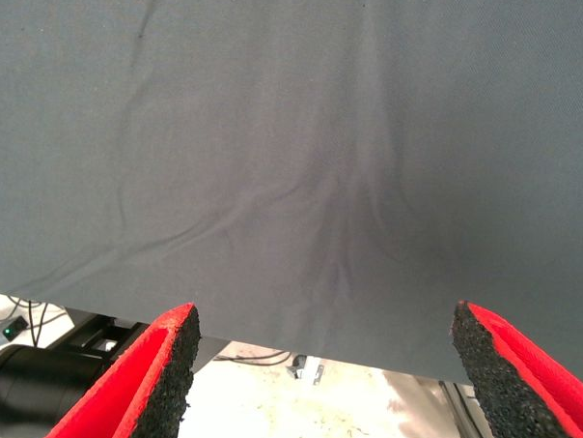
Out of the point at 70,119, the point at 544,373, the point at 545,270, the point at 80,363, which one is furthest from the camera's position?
the point at 80,363

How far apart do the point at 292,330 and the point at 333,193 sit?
0.382 ft

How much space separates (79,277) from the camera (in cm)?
28.2

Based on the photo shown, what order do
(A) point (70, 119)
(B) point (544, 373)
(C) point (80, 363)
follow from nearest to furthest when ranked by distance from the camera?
(B) point (544, 373) → (A) point (70, 119) → (C) point (80, 363)

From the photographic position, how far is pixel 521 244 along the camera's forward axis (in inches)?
10.43

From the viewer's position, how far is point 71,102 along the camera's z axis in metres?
0.235

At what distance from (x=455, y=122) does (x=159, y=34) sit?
7.40 inches

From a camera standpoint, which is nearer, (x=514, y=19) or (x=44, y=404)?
(x=514, y=19)

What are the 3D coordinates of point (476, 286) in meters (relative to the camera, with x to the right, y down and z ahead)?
(0.140, 0.051, 0.278)

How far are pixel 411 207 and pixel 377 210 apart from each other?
0.023 metres

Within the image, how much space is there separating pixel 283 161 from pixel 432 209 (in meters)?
0.108

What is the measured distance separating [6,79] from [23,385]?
1.506 feet

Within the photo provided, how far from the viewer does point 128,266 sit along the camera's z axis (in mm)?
278

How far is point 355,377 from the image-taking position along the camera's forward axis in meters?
1.499

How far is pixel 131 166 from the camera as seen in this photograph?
0.251m

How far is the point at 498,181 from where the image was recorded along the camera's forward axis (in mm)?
249

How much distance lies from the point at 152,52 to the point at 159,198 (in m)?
0.093

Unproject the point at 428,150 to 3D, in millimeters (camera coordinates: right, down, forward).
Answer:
(89, -45, 242)

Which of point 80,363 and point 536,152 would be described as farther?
point 80,363

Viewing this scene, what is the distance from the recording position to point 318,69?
0.226m

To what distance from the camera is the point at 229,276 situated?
0.280 m

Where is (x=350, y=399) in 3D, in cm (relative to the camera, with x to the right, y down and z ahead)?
(25.0, 76.0, 154.1)

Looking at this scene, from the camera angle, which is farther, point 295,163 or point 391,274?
point 391,274
